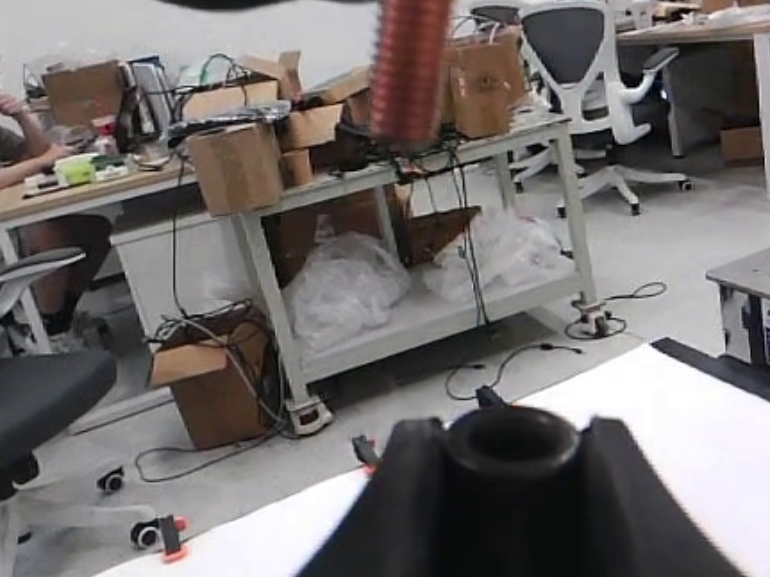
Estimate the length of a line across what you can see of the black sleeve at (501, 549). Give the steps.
Actual size ~ 1.6 cm
Opposite edges: (447, 547), (575, 553)
Size in the image = sqrt((575 - 447)**2 + (553 - 547)**2) = 128 px
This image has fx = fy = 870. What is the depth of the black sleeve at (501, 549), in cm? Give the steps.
Depth = focal length * actual size / size in the image = 870 * 1.6 / 128 = 10.9 cm
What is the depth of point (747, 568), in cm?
54.0
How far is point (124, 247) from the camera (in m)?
2.66
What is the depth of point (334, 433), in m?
2.33
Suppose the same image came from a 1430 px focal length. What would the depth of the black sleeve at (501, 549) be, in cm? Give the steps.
Depth = focal length * actual size / size in the image = 1430 * 1.6 / 128 = 17.9 cm
